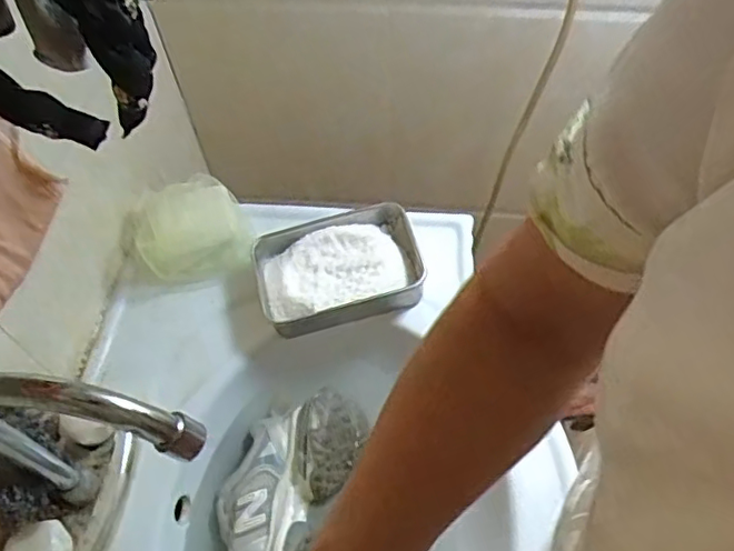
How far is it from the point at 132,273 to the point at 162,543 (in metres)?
0.248

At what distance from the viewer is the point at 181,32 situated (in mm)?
650

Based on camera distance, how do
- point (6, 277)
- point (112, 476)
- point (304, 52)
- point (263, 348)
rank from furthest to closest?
point (304, 52)
point (263, 348)
point (112, 476)
point (6, 277)

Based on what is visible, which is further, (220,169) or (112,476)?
(220,169)

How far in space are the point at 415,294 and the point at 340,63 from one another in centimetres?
29.8

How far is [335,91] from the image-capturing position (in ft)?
2.528

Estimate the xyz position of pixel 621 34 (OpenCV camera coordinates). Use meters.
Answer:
(0.236, -0.223, 0.611)

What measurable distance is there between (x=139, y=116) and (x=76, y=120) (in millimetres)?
52

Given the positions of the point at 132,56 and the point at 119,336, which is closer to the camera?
the point at 132,56

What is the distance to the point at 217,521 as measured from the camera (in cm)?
57.4

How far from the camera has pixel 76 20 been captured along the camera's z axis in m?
0.279

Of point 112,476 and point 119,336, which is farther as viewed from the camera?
point 119,336

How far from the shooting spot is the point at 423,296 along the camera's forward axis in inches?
23.59

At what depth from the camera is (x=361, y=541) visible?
33.7cm

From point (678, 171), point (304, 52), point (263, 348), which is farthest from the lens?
point (304, 52)

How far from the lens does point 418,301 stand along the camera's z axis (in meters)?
0.594

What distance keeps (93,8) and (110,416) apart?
195 mm

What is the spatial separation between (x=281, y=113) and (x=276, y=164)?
0.286ft

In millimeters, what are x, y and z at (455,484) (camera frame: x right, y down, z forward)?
(46, 109, 342)

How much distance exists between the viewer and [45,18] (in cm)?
29.0

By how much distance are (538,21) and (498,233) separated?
318 millimetres

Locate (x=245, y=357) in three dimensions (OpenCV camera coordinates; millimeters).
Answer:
(-108, 72, 582)

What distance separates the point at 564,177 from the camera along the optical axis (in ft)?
0.863
